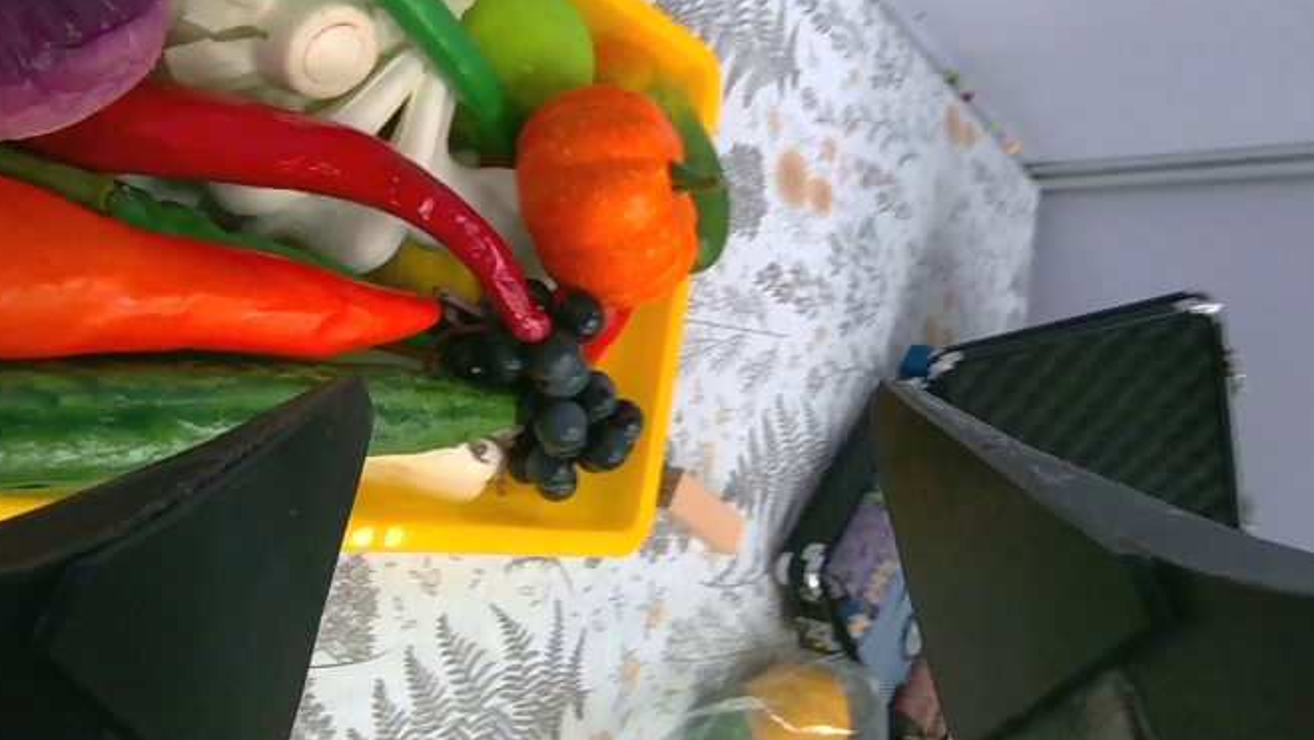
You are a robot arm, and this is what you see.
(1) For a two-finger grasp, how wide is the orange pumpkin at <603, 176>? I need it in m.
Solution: Approximately 0.058 metres
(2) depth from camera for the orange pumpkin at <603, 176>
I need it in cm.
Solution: Approximately 28.2 centimetres
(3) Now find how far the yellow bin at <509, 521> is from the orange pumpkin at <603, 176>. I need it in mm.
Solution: Approximately 147 millimetres
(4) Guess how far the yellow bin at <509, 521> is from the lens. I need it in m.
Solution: Approximately 0.341 metres
